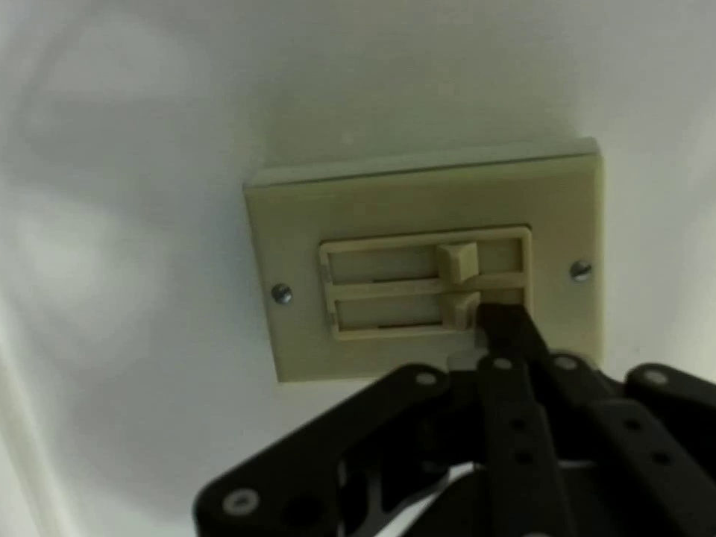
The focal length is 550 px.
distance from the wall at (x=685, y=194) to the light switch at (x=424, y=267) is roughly 107 mm
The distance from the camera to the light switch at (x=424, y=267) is 172 mm.
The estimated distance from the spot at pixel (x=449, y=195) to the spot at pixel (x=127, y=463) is 207 mm.
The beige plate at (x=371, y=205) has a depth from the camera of 171 mm.
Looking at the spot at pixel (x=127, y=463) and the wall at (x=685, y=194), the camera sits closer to the wall at (x=685, y=194).
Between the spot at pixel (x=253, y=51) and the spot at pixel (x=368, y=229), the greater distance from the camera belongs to the spot at pixel (x=253, y=51).
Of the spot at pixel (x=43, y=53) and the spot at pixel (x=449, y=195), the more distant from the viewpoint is the spot at pixel (x=43, y=53).
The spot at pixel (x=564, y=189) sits 161 mm from the camera.
